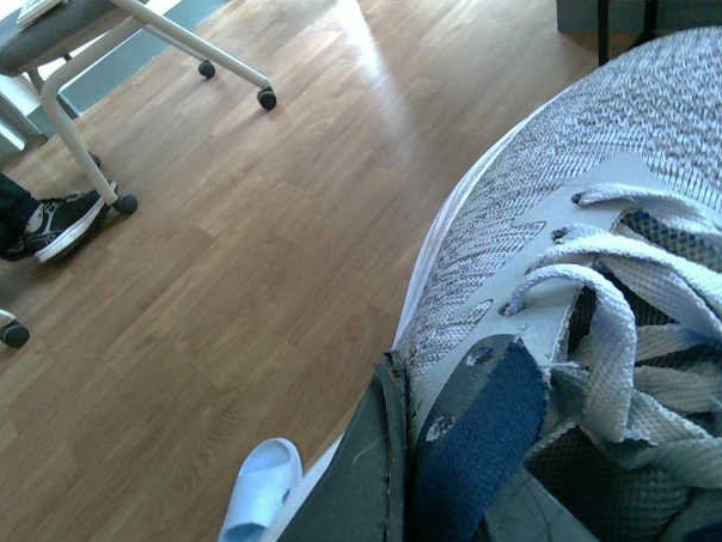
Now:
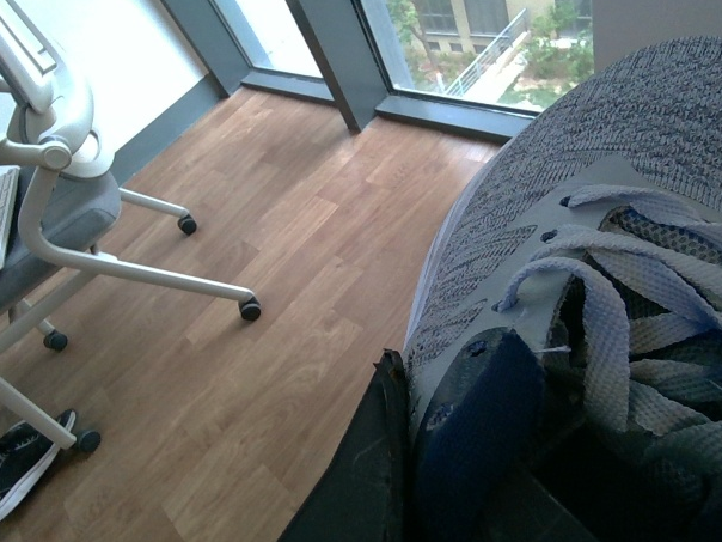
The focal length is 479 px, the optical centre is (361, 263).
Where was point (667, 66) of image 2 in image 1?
moved
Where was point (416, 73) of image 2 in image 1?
hidden
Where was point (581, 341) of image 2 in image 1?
on the gripper
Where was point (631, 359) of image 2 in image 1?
on the gripper
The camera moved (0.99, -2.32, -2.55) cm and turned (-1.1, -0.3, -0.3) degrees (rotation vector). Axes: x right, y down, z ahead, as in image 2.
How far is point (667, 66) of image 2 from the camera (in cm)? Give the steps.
Match in image 1: it moved, so can't triangulate
Depth by eye ≈ 15.0 cm
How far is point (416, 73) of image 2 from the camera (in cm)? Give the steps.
Match in image 1: hidden, so can't triangulate
Depth by eye ≈ 144.5 cm
